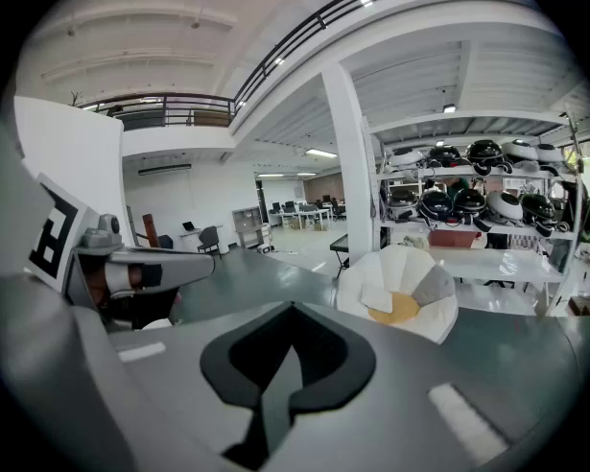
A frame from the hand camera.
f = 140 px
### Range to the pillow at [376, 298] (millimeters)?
906 millimeters.

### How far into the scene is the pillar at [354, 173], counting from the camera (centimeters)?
115.2 centimeters.

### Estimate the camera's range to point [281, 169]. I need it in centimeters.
511.6 centimeters.

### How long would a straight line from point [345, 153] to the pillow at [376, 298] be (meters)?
1.199 meters.

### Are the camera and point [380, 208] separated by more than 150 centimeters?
No.

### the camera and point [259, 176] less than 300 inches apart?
Yes.

